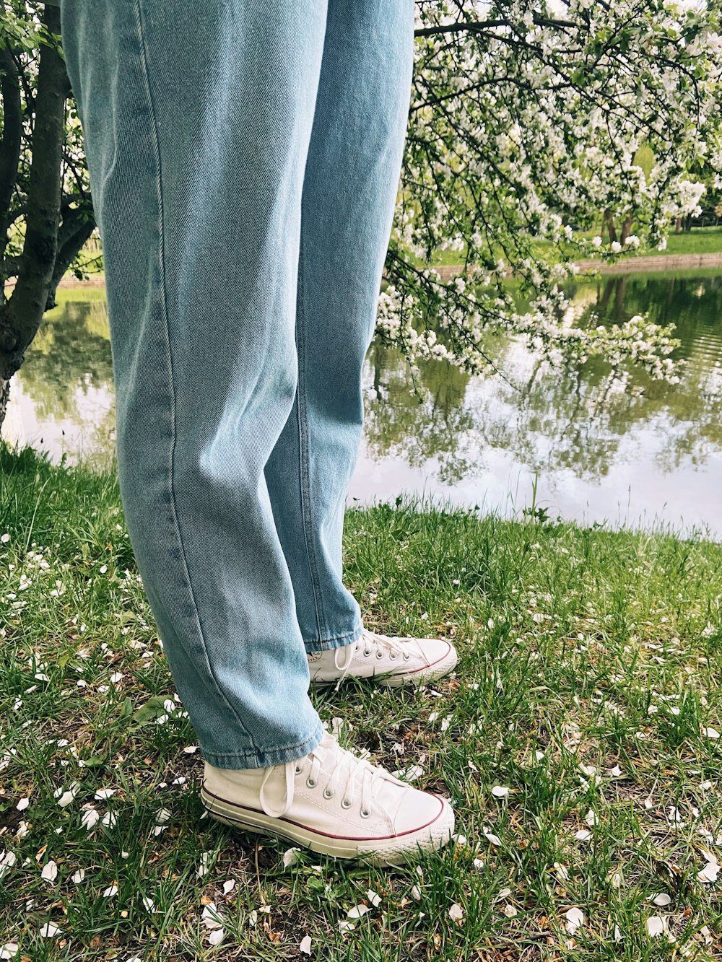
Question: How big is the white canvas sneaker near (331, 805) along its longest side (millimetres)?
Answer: Best guess, 273 mm.

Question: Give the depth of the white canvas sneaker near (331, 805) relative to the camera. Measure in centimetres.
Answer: 84.9 cm from the camera.

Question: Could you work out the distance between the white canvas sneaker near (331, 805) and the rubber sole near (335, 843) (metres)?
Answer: Approximately 0.038 m.

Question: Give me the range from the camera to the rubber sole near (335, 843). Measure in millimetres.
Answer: It's about 842 mm away.

